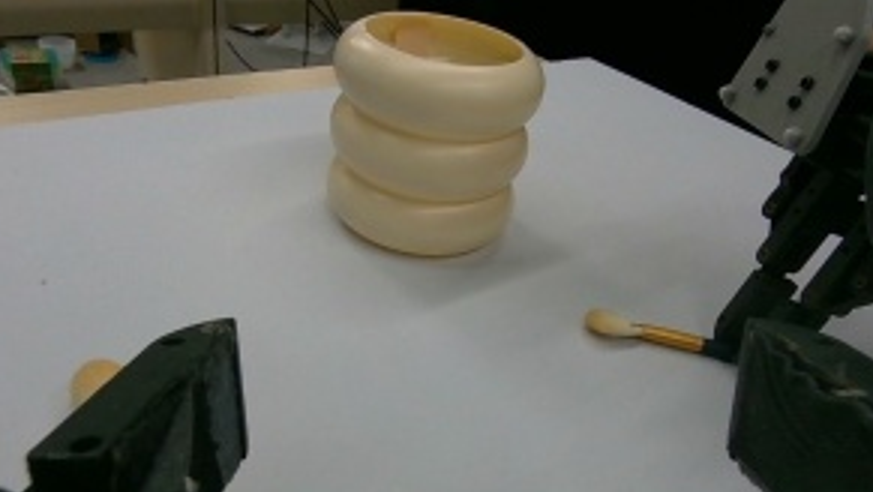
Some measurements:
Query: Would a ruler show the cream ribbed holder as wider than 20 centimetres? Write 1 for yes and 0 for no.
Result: 0
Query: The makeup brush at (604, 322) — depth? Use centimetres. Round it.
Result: 31
